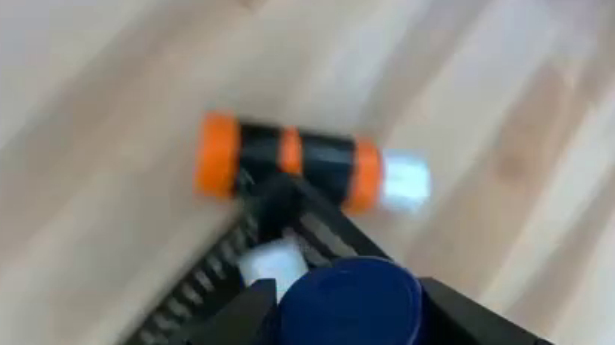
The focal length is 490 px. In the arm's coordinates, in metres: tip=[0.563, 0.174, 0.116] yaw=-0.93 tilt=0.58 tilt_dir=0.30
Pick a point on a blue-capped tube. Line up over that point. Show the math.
Blue-capped tube: pixel (346, 327)
Going straight down, the gripper lands at: (356, 307)
Gap right in the image ≈ -0.008 m
Gap up in the image ≈ -0.004 m
Image right, in the arm's axes = (cos(yaw), sin(yaw)) = (cos(-0.93), sin(-0.93)) = (0.598, -0.802)
Image up, in the arm's axes = (-sin(yaw), cos(yaw)) = (0.802, 0.598)
Move = gap right * image right + gap up * image up = -0.008 * (0.598, -0.802) + (-0.004) * (0.802, 0.598) = (-0.008, 0.004) m
Target = tip + move = (0.563, 0.174) + (-0.008, 0.004) = (0.555, 0.178) m
Length of the move = sqrt((-0.008)^2 + 0.004^2) = 0.009 m
Already lined up (within 0.02 m)? 0.009 < 0.02, so yes
